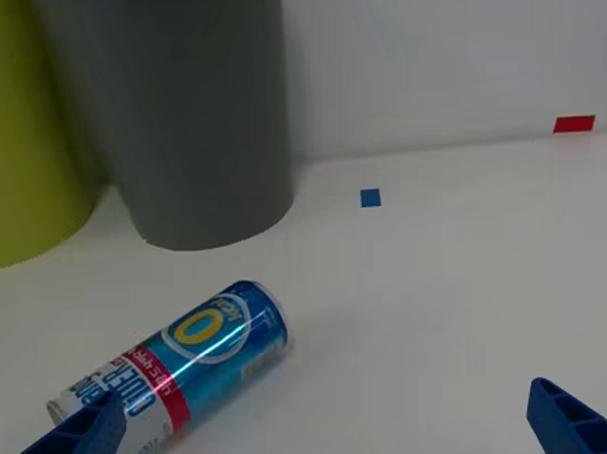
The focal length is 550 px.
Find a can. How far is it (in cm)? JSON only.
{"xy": [206, 355], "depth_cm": 30.6}
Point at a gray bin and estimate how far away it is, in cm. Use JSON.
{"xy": [185, 87], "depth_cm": 40.5}
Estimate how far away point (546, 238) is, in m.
0.45
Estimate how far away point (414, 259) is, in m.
0.44
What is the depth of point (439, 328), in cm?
37.0
